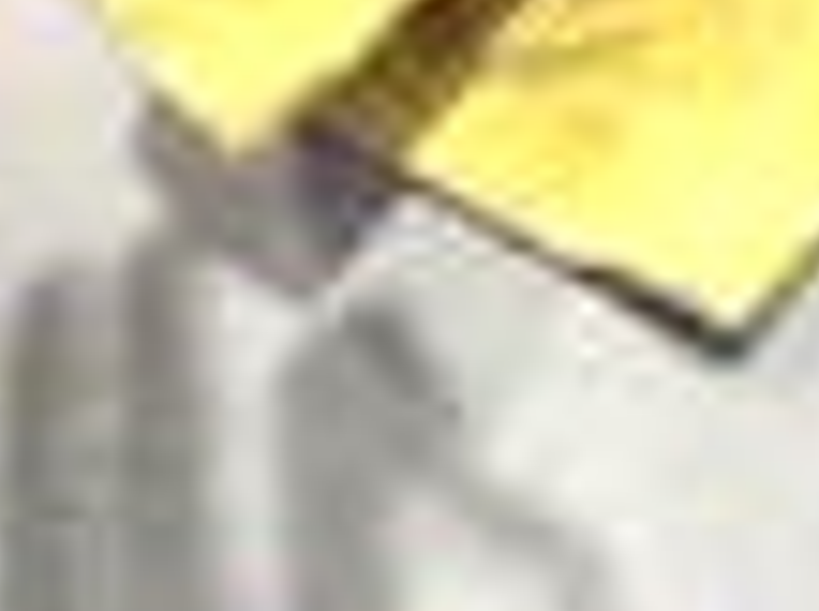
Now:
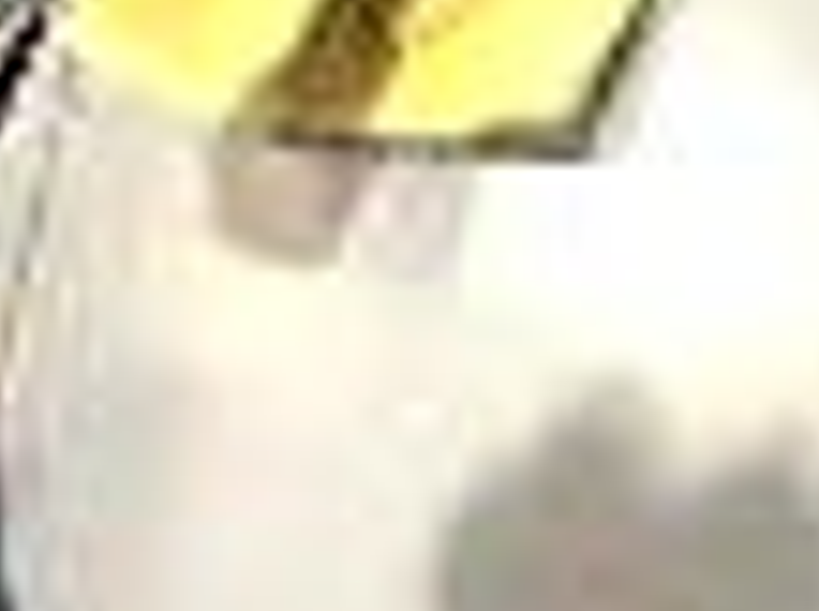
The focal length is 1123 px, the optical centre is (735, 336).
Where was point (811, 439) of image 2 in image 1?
out of view
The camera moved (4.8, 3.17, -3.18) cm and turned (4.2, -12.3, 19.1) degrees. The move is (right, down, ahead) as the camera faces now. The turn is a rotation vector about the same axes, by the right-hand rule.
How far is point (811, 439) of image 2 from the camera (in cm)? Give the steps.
In image 1: out of view, so can't triangulate
Estimated depth ≈ 12.1 cm
